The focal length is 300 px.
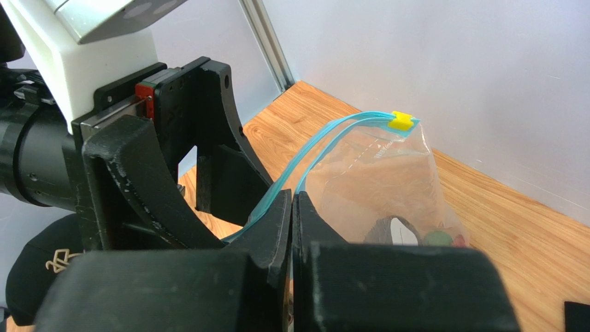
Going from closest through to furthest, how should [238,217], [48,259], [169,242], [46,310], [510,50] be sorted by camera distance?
1. [46,310]
2. [169,242]
3. [238,217]
4. [510,50]
5. [48,259]

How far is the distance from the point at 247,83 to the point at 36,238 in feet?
1.54

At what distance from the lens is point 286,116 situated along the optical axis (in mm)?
597

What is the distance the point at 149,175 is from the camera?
3.96 inches

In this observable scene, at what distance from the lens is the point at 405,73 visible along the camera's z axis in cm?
39.0

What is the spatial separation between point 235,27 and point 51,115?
0.51 m

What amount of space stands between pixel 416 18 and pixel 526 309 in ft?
1.06

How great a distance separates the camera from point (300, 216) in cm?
10.9

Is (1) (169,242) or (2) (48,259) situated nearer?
(1) (169,242)

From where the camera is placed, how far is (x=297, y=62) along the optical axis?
0.61 metres

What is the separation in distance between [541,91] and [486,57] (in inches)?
2.21

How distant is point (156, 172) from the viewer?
10.4 centimetres

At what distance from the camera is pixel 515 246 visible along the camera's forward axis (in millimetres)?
335

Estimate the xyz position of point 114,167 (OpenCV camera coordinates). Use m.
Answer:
(-0.053, 0.001, 0.088)

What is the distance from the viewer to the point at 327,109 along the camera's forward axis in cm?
57.2

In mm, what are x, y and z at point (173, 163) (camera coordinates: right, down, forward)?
(-61, -1, 155)

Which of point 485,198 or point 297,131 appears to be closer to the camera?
point 485,198
